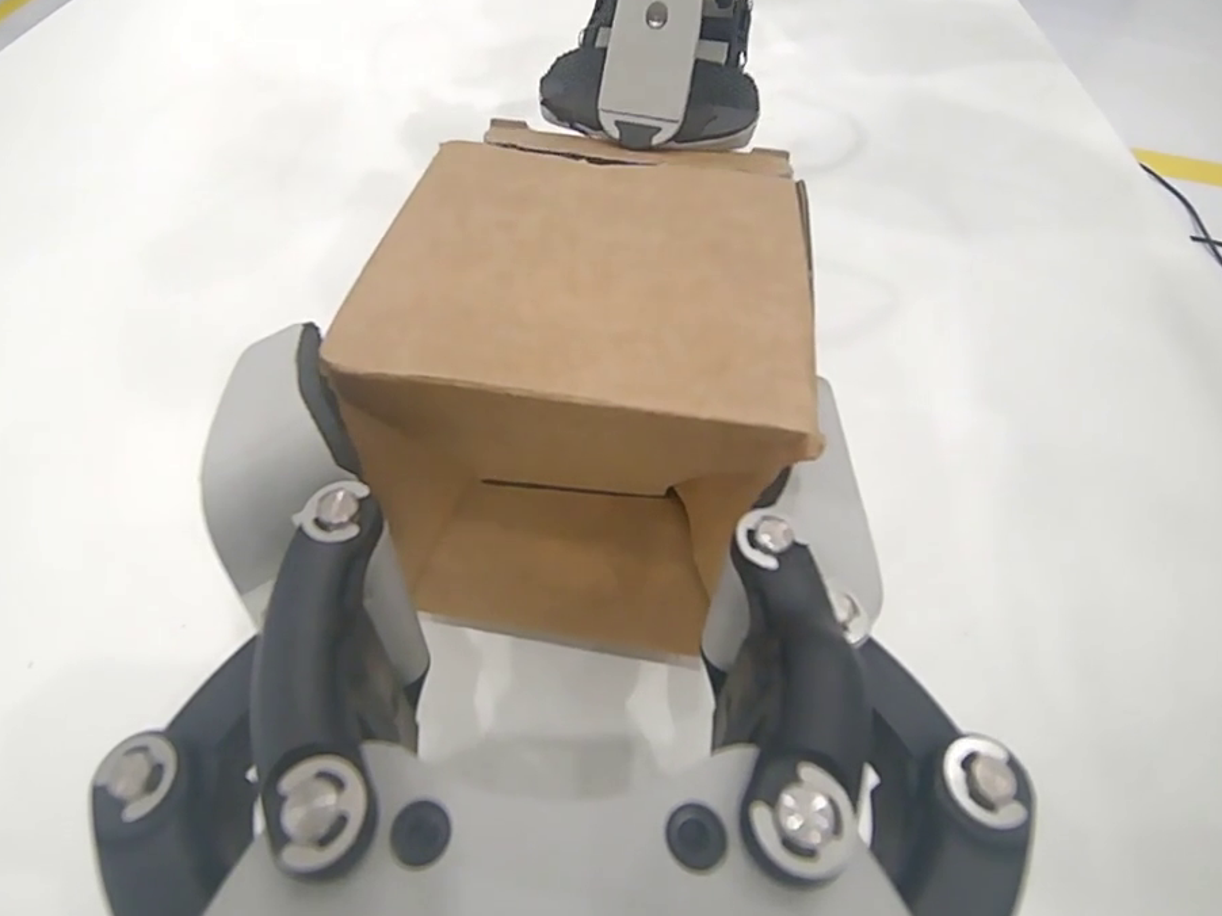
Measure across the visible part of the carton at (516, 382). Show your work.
Physical size ≈ 8.1 cm
Opposite edges: (322, 361), (818, 417)
Size in the image = sqrt((818 - 322)^2 + (417 - 361)^2) = 499 px
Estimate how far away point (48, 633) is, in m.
0.152
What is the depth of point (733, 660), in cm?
8.9
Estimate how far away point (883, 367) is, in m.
0.221
